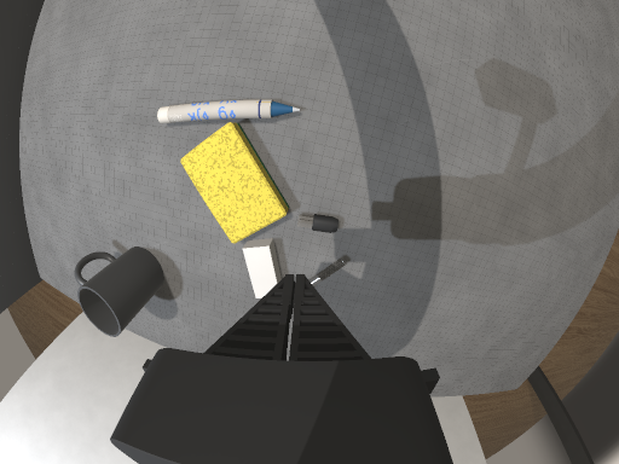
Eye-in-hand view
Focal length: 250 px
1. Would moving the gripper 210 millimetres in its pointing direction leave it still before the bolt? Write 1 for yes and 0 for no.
0
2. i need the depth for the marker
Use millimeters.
209 millimetres
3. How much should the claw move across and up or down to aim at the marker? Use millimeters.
left: 71 millimetres, then up: 113 millimetres
